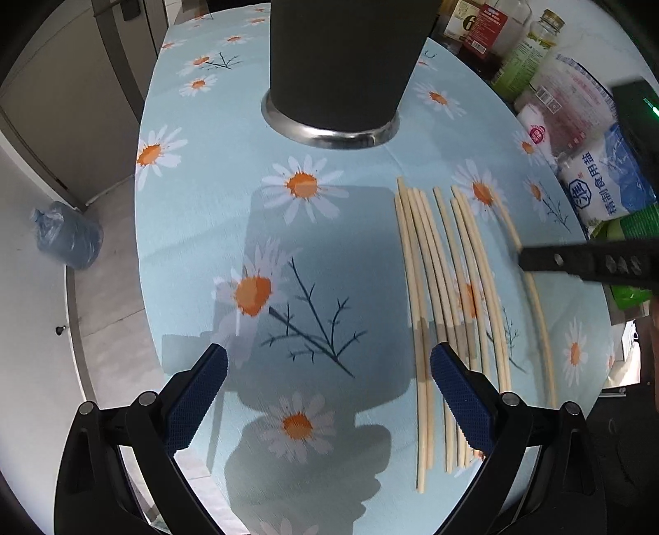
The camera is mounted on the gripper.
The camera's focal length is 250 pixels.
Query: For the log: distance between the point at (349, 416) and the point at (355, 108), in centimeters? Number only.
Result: 19.1
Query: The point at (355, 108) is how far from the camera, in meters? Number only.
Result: 0.145
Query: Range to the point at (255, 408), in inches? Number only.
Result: 4.6
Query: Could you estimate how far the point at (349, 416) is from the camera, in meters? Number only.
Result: 0.123
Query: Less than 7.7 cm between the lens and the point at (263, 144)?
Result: no
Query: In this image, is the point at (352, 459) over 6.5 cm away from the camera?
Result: yes
